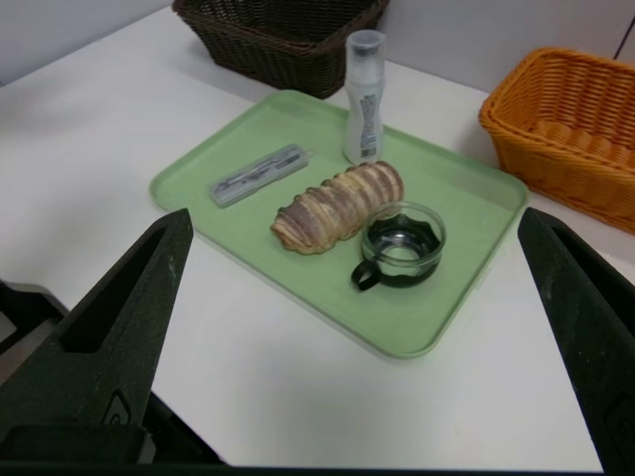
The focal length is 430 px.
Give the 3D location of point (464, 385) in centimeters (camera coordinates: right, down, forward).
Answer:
(12.1, 12.2, 35.2)

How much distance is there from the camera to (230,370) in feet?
1.226

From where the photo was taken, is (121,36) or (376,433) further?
(121,36)

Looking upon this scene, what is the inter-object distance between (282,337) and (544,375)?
0.224m

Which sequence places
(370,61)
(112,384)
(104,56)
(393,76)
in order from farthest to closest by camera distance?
(104,56)
(393,76)
(370,61)
(112,384)

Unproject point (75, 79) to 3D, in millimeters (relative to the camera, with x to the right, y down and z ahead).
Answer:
(-404, -265, 711)

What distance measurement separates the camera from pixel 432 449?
0.323 m

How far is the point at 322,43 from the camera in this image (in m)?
0.530

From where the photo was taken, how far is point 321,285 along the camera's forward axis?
0.420 m

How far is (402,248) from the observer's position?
419 millimetres

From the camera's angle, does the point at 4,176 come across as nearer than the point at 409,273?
No

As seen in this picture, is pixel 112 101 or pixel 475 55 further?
pixel 112 101

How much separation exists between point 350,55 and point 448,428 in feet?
1.152

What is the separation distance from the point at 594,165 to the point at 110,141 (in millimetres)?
581

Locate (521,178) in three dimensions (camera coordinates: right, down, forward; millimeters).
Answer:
(231, -67, 485)

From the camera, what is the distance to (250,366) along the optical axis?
1.231 feet

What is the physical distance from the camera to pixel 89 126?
62.2 centimetres

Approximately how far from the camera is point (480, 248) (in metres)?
0.436

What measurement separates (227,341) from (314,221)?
140 millimetres

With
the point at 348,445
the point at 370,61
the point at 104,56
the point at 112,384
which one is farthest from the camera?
the point at 104,56

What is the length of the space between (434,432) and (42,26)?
2.813ft

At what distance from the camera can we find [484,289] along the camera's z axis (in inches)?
16.09

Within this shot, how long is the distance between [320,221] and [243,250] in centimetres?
9.3
